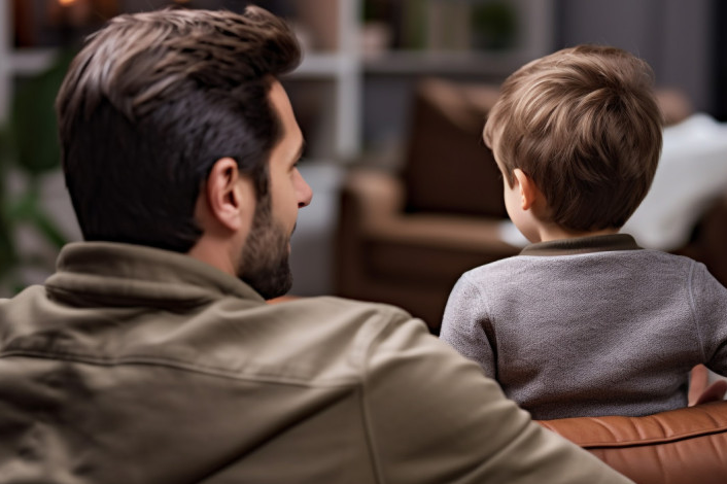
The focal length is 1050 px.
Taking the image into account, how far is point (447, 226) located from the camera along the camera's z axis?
12.7 feet

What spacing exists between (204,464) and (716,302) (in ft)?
1.92

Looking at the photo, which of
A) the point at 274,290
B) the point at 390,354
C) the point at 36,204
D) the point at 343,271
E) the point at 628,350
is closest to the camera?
the point at 390,354

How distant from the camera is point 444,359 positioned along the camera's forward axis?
2.63 ft

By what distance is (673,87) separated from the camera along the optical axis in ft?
19.6

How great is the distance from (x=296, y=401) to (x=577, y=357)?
43cm

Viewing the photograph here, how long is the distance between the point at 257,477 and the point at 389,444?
4.1 inches

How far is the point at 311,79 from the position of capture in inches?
195

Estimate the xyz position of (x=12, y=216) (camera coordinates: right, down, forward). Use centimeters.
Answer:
(-110, -8, 330)

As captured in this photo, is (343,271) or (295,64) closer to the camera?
(295,64)

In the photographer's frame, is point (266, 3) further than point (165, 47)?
Yes

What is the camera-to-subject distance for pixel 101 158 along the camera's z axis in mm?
845

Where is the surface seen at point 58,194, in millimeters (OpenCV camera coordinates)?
(-1217, -191, 4193)

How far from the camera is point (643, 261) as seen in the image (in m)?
1.11

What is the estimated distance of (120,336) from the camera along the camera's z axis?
0.83m

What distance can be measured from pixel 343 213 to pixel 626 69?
9.30 feet

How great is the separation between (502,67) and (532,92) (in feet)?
14.8

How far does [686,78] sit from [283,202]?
18.1 ft

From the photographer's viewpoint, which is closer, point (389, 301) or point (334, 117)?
point (389, 301)

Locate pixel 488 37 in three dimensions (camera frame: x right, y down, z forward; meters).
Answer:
(0.66, -1.09, 5.56)

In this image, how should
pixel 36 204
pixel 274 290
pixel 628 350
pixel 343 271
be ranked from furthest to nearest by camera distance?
pixel 343 271
pixel 36 204
pixel 628 350
pixel 274 290

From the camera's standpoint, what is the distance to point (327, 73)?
4837mm

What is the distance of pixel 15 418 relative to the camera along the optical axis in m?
0.83
